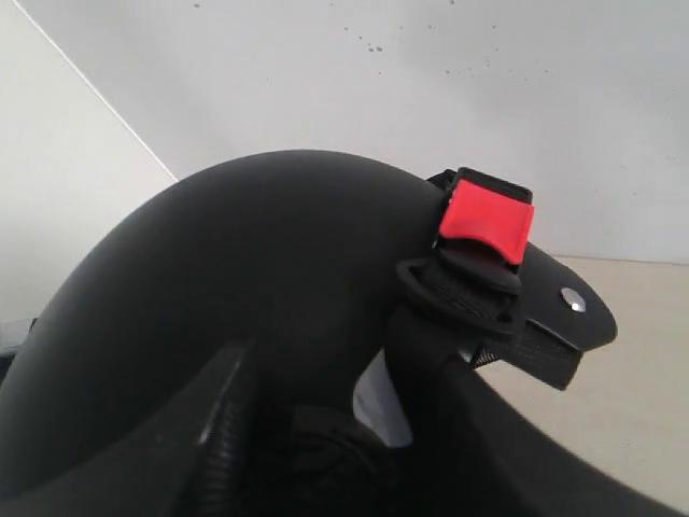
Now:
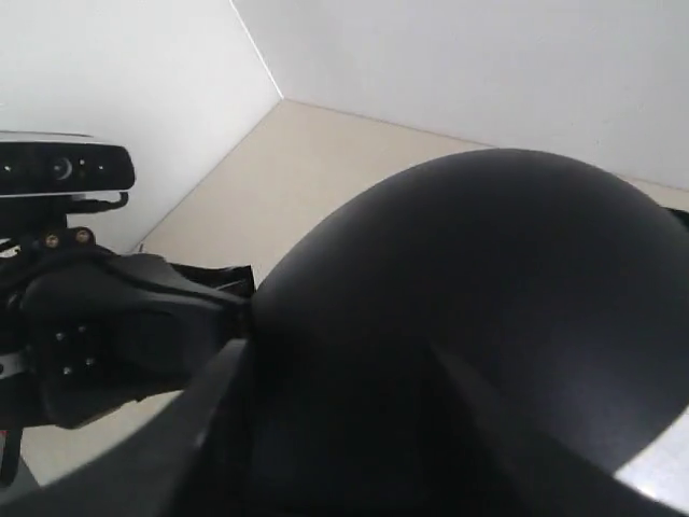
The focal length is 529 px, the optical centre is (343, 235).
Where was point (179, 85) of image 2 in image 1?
[99, 212]
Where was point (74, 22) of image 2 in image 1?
out of view
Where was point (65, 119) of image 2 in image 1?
out of view
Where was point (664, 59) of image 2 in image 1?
[542, 120]
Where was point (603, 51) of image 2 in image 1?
[486, 120]
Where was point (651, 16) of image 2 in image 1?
[519, 85]
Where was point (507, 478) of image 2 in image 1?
on the gripper
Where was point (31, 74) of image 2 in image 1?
out of view
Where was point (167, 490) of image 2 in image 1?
on the gripper
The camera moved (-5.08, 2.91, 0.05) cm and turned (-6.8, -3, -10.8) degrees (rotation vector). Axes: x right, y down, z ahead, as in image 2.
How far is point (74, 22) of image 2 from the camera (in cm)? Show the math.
In image 1: out of view, so can't triangulate
Depth ≈ 62.3 cm
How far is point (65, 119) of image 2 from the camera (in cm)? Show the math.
In image 1: out of view, so can't triangulate
Depth ≈ 65.6 cm
